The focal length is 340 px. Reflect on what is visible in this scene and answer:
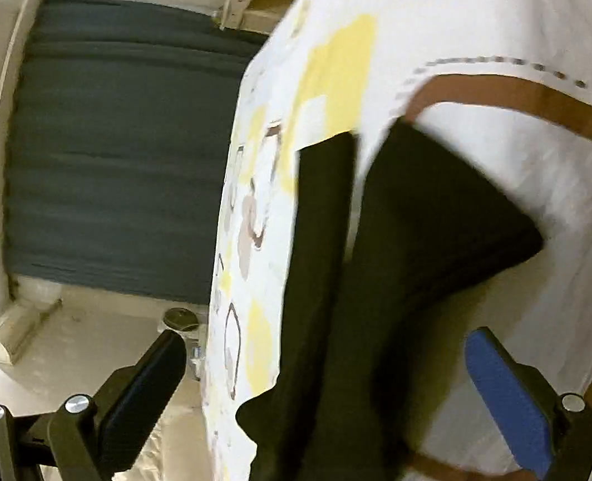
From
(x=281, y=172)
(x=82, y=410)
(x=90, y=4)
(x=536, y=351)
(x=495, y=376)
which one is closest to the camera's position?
(x=82, y=410)

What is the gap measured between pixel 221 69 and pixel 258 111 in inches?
97.83

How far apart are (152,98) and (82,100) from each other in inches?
28.67

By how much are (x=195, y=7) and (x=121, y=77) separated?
958mm

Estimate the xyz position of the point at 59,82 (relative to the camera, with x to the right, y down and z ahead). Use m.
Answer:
(-2.321, -1.477, 2.445)

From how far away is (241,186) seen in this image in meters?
0.860

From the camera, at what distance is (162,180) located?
9.593 feet

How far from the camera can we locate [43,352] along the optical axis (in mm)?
2369

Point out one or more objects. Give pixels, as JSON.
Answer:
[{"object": "sheet", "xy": [577, 153]}, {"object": "pants", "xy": [410, 236]}]

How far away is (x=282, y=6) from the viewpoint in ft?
7.543

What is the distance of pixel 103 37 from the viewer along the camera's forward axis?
2456 mm

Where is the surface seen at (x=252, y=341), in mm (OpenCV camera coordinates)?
(-77, 174, 571)

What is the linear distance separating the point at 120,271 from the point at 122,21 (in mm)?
2435

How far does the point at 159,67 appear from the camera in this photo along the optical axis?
2.674 m

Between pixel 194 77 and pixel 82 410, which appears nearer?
pixel 82 410

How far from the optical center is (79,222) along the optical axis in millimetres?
2829

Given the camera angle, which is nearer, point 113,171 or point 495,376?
point 495,376

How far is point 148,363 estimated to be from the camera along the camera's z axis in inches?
3.56
